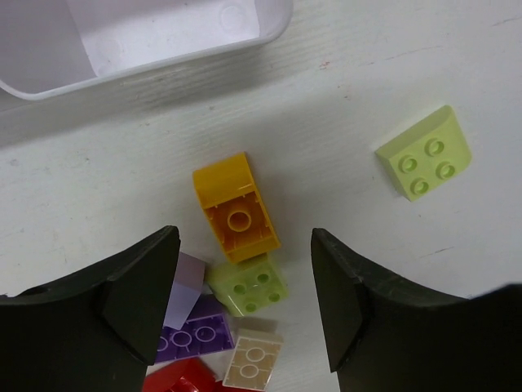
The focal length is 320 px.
To place the orange lego seen at (229,196) at the green lego seen at (426,155), which direction across the image would it travel, left or right?
right
Would the robot find the orange lego seen at (229,196) narrow enough for its fingers, which open to 5 centimetres? (Y/N)
Y.
